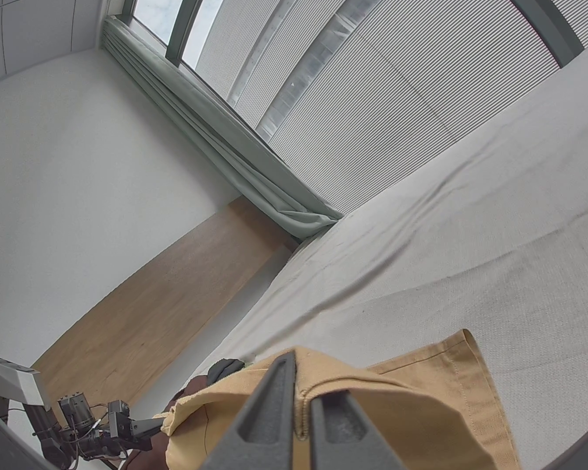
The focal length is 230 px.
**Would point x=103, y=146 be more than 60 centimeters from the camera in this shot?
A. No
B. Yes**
B

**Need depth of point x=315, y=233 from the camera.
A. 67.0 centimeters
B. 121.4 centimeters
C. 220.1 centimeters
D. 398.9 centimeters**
B

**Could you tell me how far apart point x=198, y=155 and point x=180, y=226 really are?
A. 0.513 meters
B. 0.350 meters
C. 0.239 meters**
A

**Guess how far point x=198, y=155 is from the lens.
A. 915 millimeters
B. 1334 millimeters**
B

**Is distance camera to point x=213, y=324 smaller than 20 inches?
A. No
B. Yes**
A

